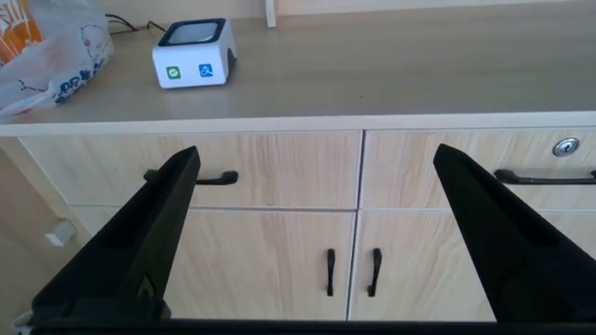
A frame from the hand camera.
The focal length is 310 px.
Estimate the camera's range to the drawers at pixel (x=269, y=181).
0.388 m
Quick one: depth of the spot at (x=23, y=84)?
0.345 m
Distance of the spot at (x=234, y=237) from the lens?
0.465 m
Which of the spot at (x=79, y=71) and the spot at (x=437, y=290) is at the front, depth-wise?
the spot at (x=79, y=71)
